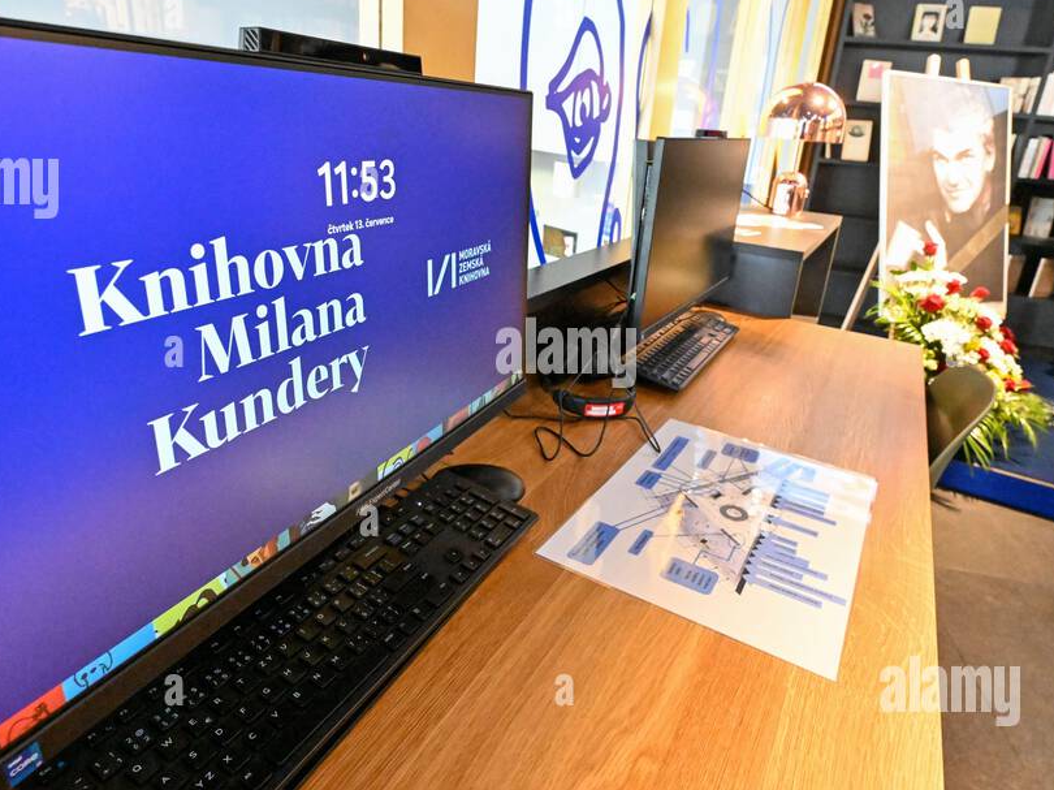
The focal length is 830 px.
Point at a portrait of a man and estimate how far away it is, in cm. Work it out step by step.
Position in the image: (947, 176)
Edges: (936, 77), (967, 286)
Apparent size = √((967 - 936)² + (286 - 77)²) = 211 px
True size ≈ 70.3 cm
Distance from the camera = focal length · true size / apparent size = 830 · 70.3 / 211 = 276.5 cm
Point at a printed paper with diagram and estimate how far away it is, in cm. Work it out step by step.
Position in the image: (729, 539)
Edges: (583, 505), (858, 573)
Apparent size = √((858 - 583)² + (573 - 505)²) = 283 px
True size ≈ 27.9 cm
Distance from the camera = focal length · true size / apparent size = 830 · 27.9 / 283 = 81.8 cm
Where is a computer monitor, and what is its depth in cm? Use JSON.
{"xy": [132, 324], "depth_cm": 48.6}
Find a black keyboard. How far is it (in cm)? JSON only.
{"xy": [272, 693], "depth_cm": 57.6}
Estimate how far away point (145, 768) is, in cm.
52.0
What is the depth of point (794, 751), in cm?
60.7
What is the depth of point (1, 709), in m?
0.451
